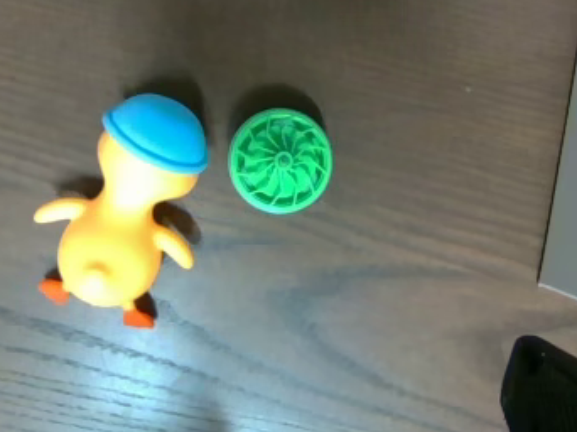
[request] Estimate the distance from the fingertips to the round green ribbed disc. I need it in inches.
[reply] ~7.1 inches
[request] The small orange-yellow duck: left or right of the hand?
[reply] left
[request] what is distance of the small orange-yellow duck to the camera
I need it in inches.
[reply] ~10.0 inches
